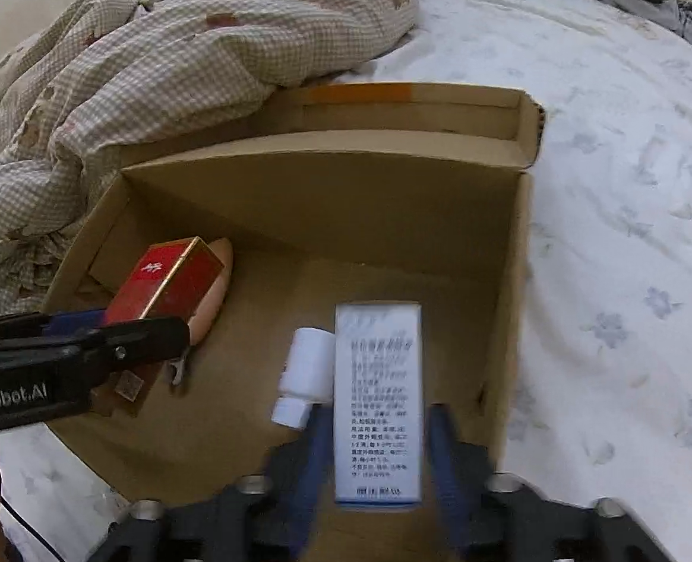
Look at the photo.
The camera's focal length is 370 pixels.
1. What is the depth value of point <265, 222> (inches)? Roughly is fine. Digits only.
9
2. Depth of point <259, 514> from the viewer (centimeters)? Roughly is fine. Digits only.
7
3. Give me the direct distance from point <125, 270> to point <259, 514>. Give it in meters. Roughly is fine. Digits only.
0.24
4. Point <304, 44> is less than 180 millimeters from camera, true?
No
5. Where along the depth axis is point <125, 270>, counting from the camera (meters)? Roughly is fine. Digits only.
0.25
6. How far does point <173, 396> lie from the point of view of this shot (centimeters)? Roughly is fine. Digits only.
23
